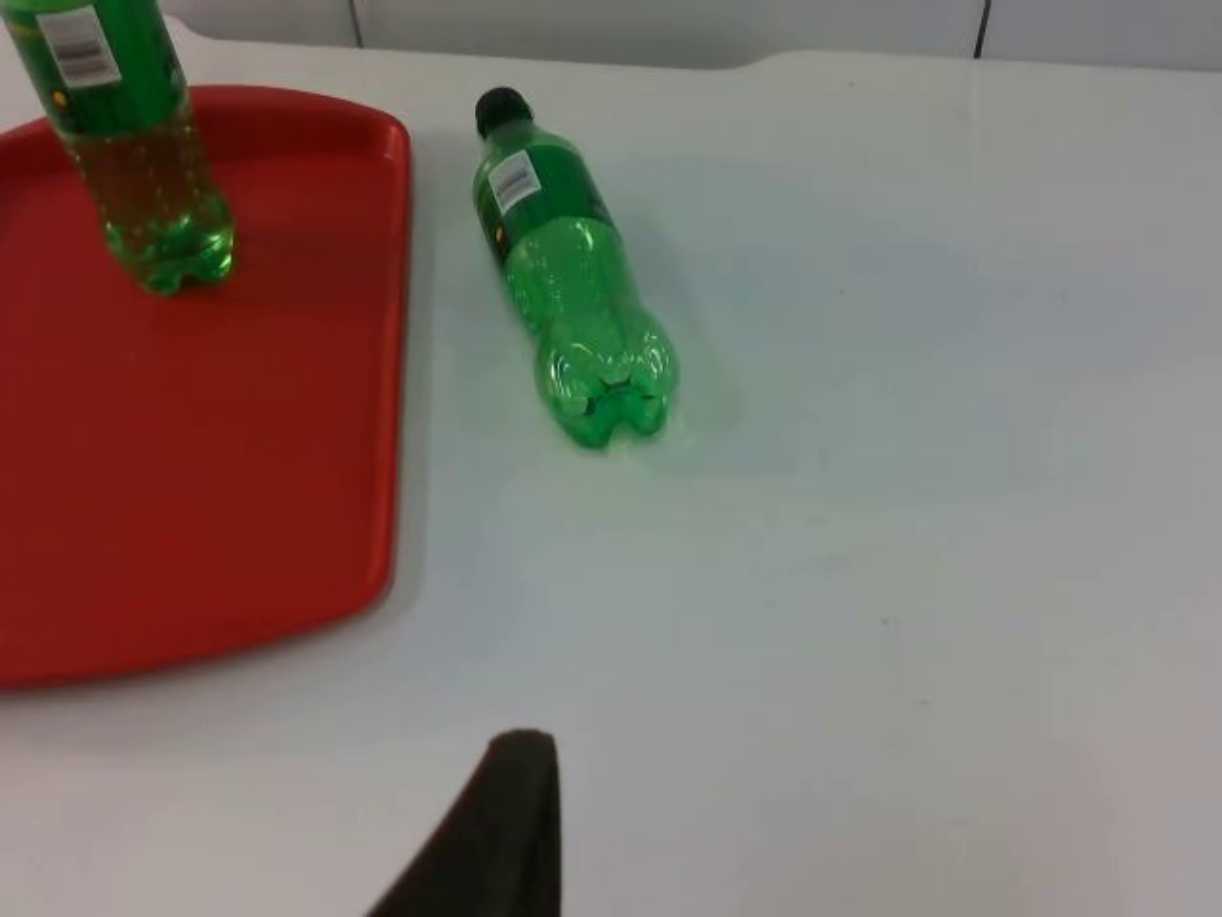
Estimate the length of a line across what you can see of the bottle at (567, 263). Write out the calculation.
Real size: about 5.6 cm
Endpoints: (509, 291), (619, 239)
Apparent size = sqrt((619 - 509)^2 + (291 - 239)^2) = 122 px
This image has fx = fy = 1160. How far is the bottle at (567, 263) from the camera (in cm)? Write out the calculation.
Distance = focal length * real size / apparent size = 1160 * 5.6 / 122 = 53.2 cm
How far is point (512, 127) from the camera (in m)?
0.61
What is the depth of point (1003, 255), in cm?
59.3
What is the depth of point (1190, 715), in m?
0.42
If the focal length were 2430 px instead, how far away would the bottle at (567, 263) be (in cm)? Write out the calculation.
Distance = focal length * real size / apparent size = 2430 * 5.6 / 122 = 111.5 cm
